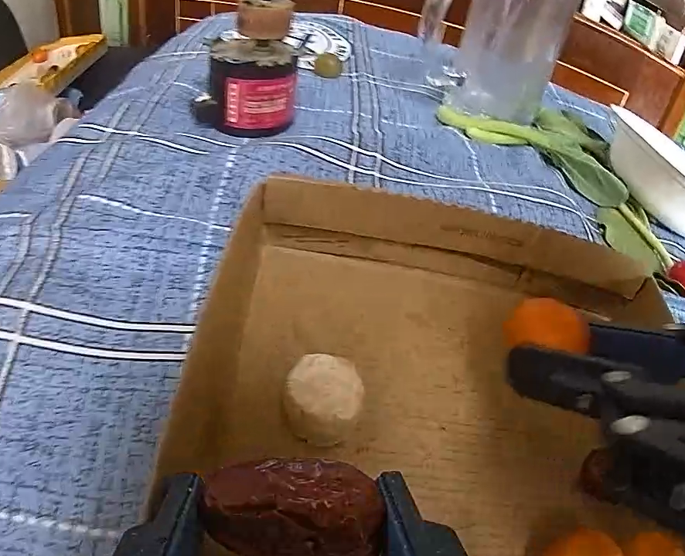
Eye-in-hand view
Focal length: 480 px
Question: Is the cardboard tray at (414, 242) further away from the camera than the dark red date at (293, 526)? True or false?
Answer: true

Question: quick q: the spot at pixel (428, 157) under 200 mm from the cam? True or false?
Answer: false

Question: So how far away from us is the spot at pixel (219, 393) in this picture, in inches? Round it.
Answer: Its depth is about 6 in.

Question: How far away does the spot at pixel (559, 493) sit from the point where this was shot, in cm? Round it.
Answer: Its depth is about 16 cm.

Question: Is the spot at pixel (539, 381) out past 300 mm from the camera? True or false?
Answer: false

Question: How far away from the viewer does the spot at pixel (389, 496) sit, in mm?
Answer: Roughly 99 mm from the viewpoint.

